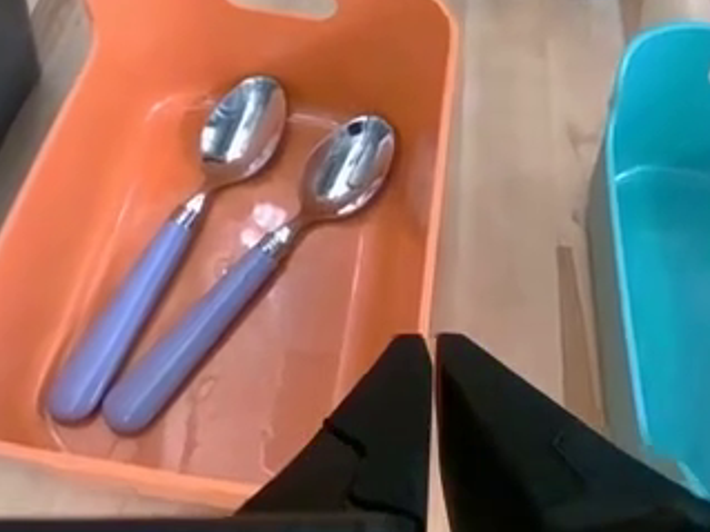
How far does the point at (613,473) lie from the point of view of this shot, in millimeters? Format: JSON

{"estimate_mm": 65}

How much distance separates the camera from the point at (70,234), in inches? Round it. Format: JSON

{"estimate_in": 11}

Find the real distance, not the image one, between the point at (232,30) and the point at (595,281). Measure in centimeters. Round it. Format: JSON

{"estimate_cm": 19}

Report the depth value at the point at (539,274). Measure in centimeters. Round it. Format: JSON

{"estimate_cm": 31}

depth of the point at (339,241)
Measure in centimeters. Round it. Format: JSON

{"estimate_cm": 31}

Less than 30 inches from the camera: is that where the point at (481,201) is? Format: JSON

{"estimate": true}

